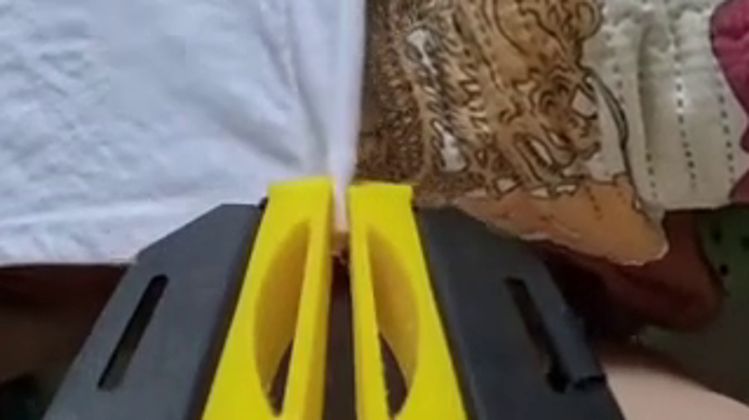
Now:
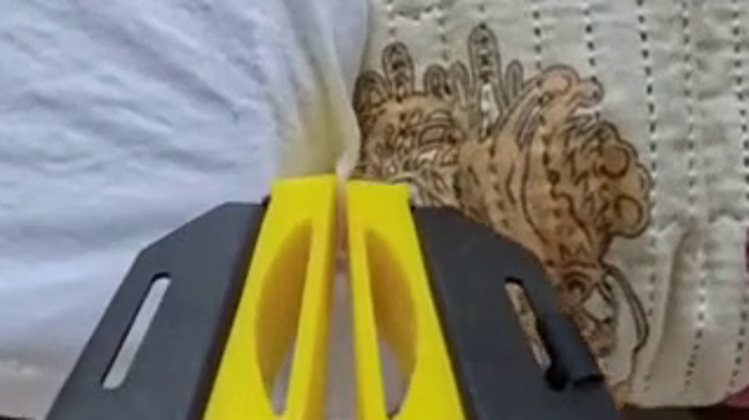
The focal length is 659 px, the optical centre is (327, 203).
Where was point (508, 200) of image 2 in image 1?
[486, 22]
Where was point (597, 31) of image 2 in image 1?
out of view
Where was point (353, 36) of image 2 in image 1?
out of view
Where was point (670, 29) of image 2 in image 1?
out of view
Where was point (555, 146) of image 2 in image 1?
out of view
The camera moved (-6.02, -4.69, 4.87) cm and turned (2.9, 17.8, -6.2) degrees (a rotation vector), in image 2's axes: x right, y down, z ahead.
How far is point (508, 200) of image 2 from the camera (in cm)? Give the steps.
In image 1: (486, 22)
Lens distortion: small
Corrected for the turn = (486, 22) rotated by (-2.9, -17.8, 6.2) degrees = (294, 69)
Disparity in x = 294 − 508 = -214 px
Pixels from centre = 294 − 327 = -33 px
Depth = (focal length × move right − pixels from centre × move ahead) ÷ disparity = (659 × (-6.02) − (-33) × 4.87) ÷ (-214) = (-3967.18 − (-160.71)) ÷ (-214) = -3806.47 ÷ (-214) = 17.8 cm
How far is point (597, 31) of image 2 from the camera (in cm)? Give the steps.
In image 1: out of view, so can't triangulate
Depth by eye ≈ 17.7 cm
